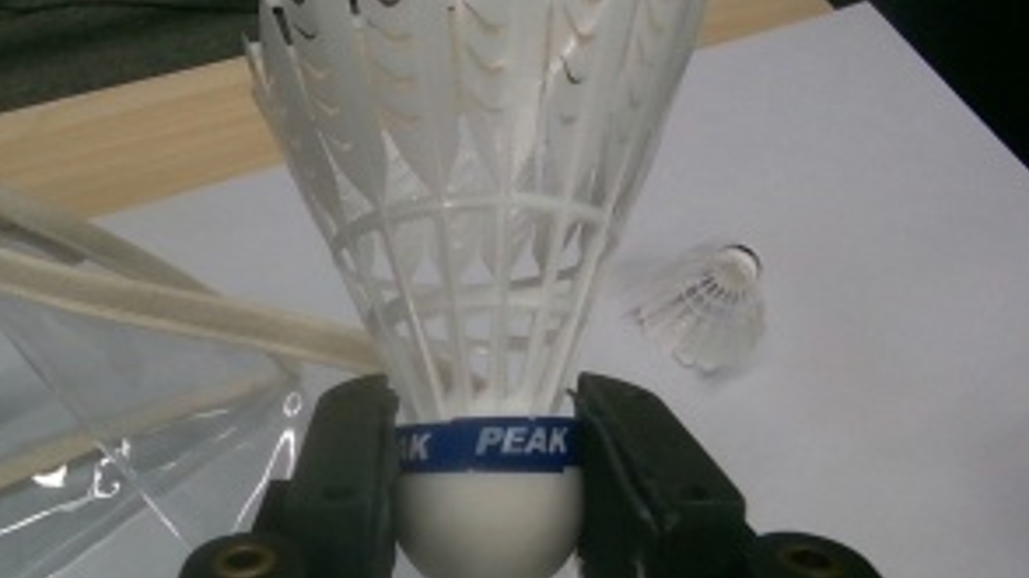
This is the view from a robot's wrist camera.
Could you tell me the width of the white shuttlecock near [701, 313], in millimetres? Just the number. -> 71
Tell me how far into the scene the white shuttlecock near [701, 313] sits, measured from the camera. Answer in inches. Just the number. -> 16.4
